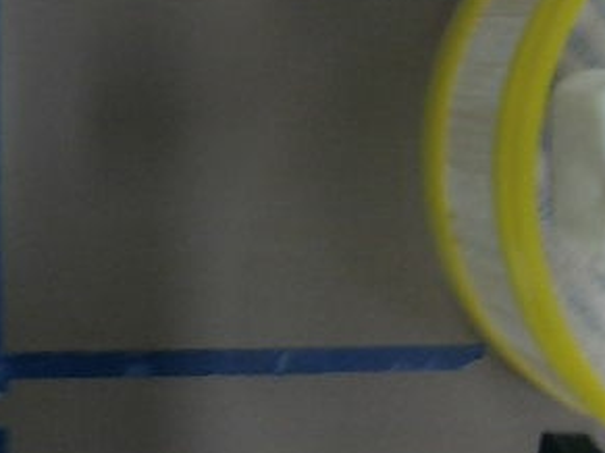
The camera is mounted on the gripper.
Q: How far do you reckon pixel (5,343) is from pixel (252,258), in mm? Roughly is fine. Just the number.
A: 108
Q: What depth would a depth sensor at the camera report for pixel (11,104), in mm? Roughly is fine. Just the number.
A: 373
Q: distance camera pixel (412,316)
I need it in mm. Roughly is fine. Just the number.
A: 428
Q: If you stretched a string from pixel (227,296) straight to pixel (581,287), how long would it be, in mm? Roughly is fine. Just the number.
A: 136
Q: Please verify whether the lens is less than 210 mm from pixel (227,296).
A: Nope
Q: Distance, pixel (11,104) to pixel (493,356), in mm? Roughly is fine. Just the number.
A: 229
